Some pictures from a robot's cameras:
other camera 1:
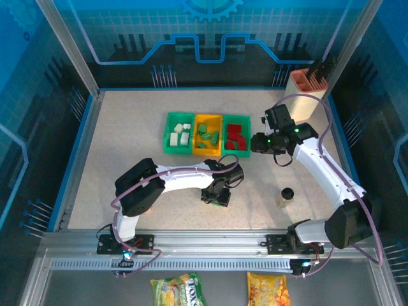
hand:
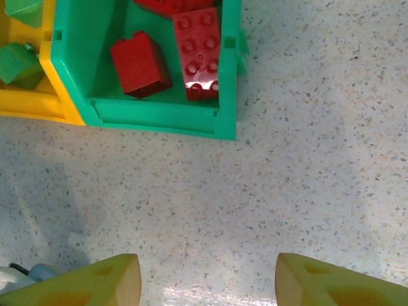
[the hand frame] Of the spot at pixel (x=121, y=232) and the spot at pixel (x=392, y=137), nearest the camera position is the spot at pixel (x=392, y=137).
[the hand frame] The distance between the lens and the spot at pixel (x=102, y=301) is 6.4 cm.
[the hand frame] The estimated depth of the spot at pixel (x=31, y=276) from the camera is 20.9 cm.
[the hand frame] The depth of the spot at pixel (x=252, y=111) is 26.2 cm.
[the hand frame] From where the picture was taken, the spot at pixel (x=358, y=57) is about 24.3 cm away.
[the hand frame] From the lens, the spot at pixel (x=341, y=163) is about 24.8 cm away.
